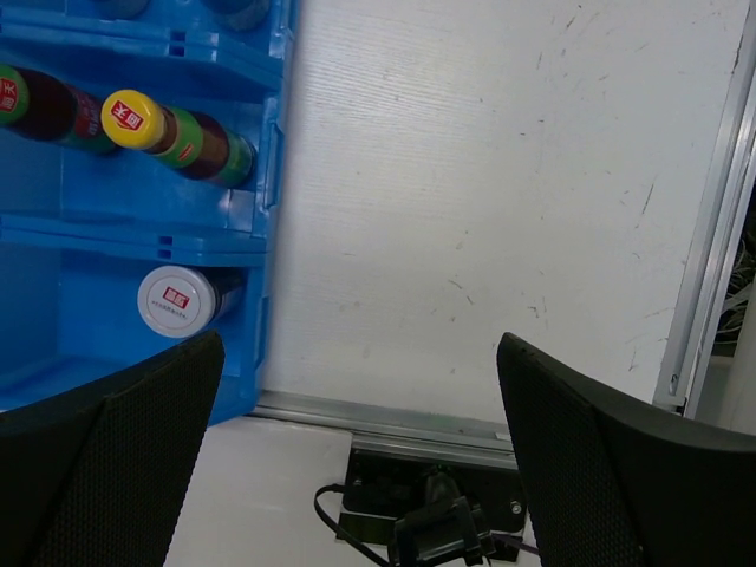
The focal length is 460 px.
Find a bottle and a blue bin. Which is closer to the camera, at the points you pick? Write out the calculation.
Bottle: pixel (187, 141), depth ~ 31.6 cm
Blue bin: pixel (88, 221), depth ~ 38.0 cm
Comparison: 31.6 < 38.0
Closer: bottle
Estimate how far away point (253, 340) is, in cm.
43.2
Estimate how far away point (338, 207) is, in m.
0.465
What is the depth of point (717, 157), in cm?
45.8
